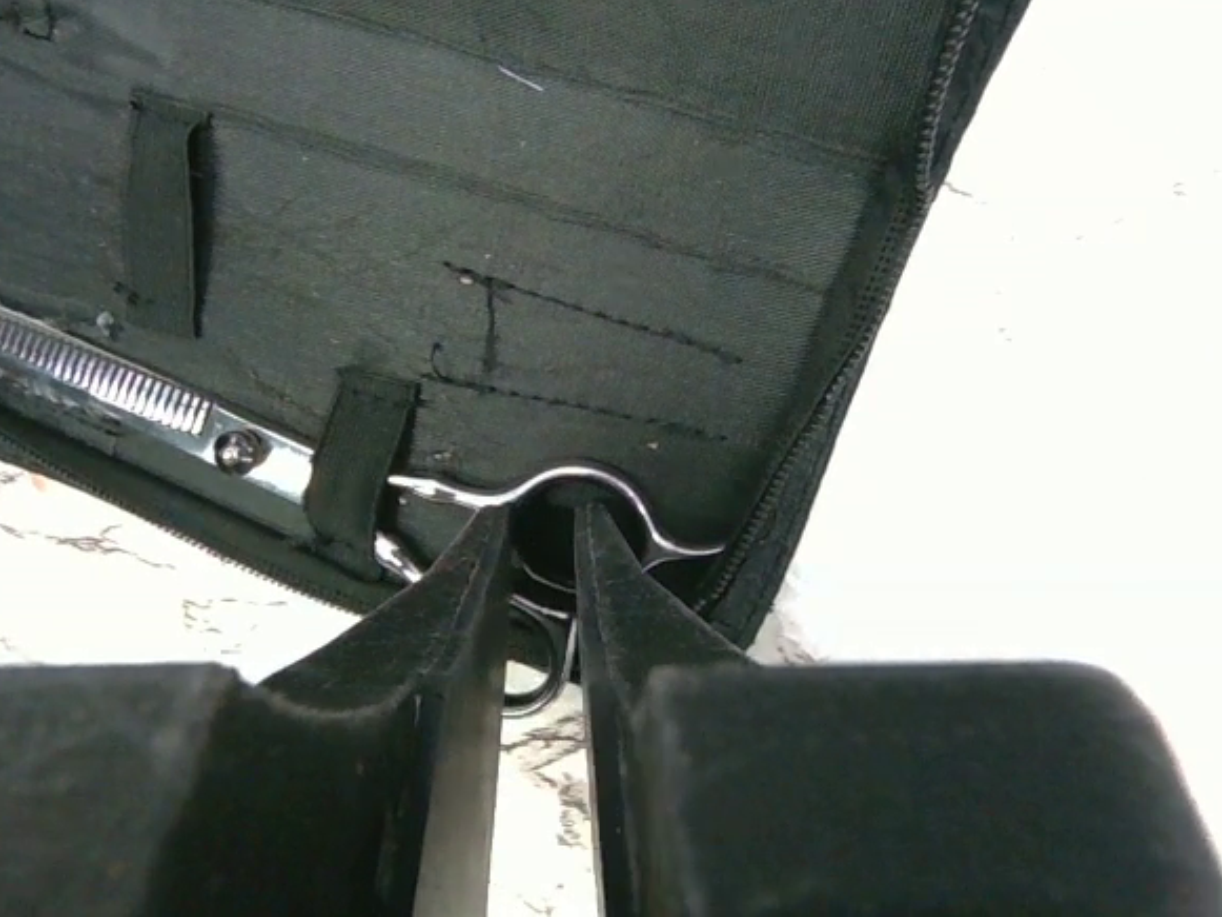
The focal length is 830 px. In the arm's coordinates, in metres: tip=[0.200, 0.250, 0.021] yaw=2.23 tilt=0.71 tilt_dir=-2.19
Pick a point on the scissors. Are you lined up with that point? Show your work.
Scissors: at (394, 554)
Going straight down, the gripper lands at: (546, 524)
Error right in the image ≈ -0.030 m
Error up in the image ≈ -0.007 m
Image right, in the arm's axes = (cos(yaw), sin(yaw)) = (cos(2.23), sin(2.23)) = (-0.612, 0.790)
Image up, in the arm's axes = (-sin(yaw), cos(yaw)) = (-0.790, -0.612)
Move = error right · image right + error up · image up = -0.030 · (-0.612, 0.790) + (-0.007) · (-0.790, -0.612) = (0.024, -0.019) m
Goal = tip + move = (0.200, 0.250) + (0.024, -0.019) = (0.224, 0.231) m
Length of the move = √(0.024² + (-0.019)²) = 0.031 m
Lined up (within 0.02 m)? 0.031 ≥ 0.02, so no
